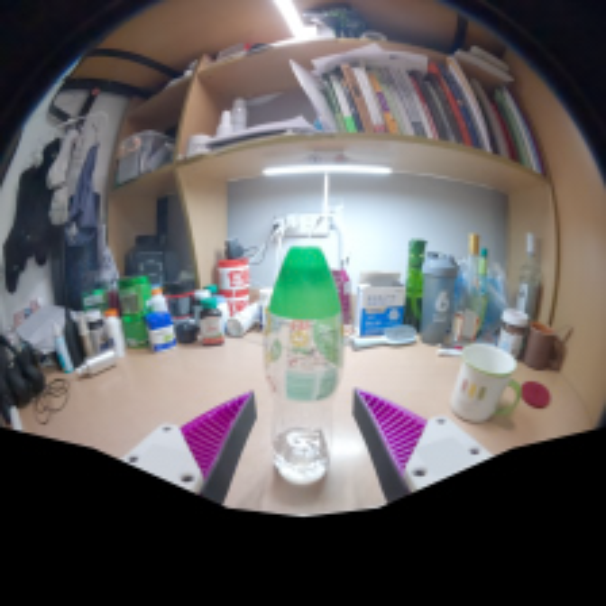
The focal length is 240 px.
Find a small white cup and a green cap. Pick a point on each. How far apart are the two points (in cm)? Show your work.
Small white cup: at (485, 374), depth ≈ 22.6 cm
Green cap: at (304, 288), depth ≈ 16.1 cm
Offset across the image ≈ 25.8 cm
Depth offset = 22.6 - 16.1 = 6.5 cm
Straight-line distance = sqrt(offset across the image^2 + depth offset^2) = sqrt(25.8^2 + 6.5^2) = 26.6 cm
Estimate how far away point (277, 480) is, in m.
0.20
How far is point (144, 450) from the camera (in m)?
0.07
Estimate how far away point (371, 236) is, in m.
0.76
